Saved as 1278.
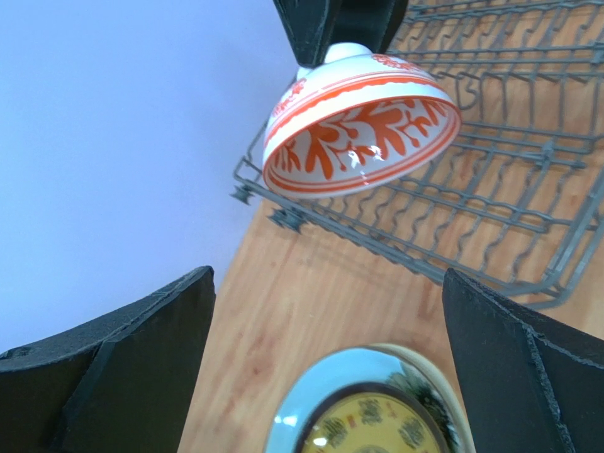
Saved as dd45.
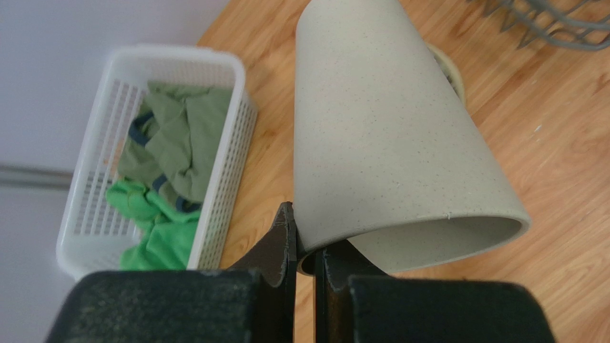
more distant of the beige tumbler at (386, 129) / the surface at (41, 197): The surface at (41, 197).
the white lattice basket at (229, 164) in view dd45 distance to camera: 40.3 cm.
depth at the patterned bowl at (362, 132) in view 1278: 26.7 cm.
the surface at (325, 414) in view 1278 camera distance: 37.5 cm.
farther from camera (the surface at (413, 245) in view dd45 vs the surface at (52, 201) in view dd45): The surface at (52, 201) in view dd45.
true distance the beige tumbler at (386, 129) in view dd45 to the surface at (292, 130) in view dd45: 36.3 cm.
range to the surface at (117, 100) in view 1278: 51.0 cm.
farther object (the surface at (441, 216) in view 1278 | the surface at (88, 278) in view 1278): The surface at (88, 278) in view 1278.
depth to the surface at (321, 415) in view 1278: 37.7 cm.
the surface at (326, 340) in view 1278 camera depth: 45.7 cm.
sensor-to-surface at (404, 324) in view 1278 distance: 40.1 cm.
